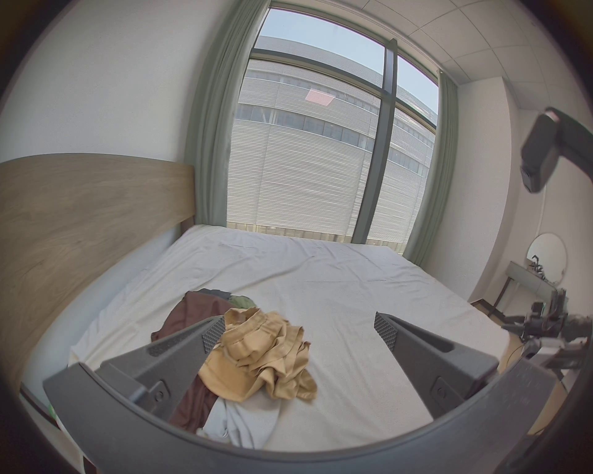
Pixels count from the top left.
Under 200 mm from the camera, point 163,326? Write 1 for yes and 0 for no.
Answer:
0
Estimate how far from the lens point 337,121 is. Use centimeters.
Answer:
129.5 cm
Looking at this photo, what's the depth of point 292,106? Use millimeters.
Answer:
1182 mm
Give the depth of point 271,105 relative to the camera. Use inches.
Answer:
45.3 in
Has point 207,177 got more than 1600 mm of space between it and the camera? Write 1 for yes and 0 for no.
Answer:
0
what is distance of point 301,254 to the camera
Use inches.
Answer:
42.0 in
